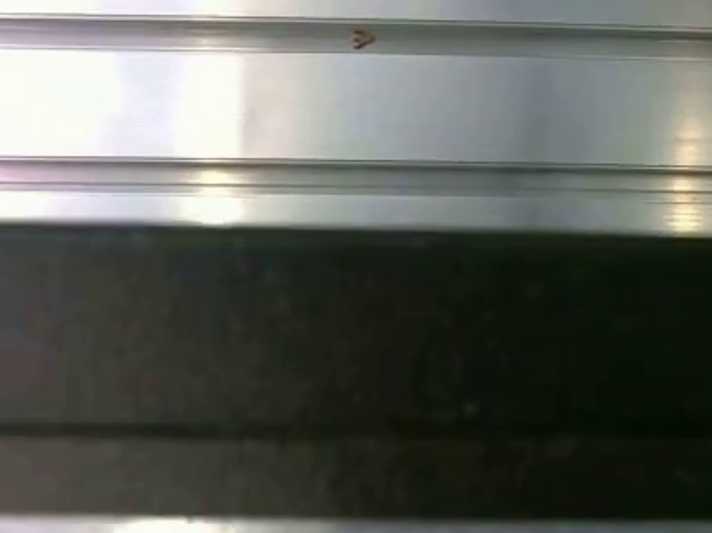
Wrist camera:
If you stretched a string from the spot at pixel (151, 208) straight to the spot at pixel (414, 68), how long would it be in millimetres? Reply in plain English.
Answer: About 86 mm, straight-line.
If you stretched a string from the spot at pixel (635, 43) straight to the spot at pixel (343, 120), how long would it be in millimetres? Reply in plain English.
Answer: About 88 mm, straight-line.
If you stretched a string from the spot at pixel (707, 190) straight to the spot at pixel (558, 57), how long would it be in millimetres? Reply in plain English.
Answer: About 58 mm, straight-line.
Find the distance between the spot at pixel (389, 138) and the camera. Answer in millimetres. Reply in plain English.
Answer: Looks like 213 mm.
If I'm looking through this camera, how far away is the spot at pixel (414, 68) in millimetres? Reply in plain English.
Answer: 214 mm or so.
